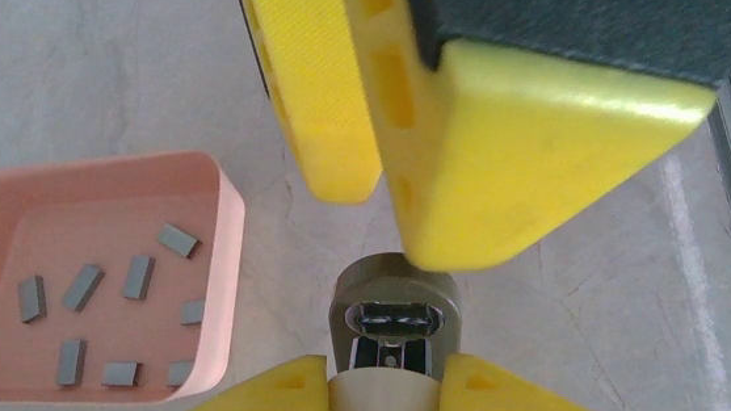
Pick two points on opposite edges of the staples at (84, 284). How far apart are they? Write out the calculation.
True size ≈ 2.8 cm
Edge pixels: (69, 309), (96, 267)
Apparent size = √((96 − 69)² + (309 − 267)²) = 50 px
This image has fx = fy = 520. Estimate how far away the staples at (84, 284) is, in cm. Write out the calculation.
Depth = focal length × true size ÷ apparent size = 520 × 2.8 ÷ 50 = 29.1 cm
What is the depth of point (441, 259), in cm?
7.3
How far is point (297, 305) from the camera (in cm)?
28.3
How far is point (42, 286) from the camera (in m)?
0.317
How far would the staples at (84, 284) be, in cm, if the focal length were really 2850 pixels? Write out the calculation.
Depth = focal length × true size ÷ apparent size = 2850 × 2.8 ÷ 50 = 159.6 cm
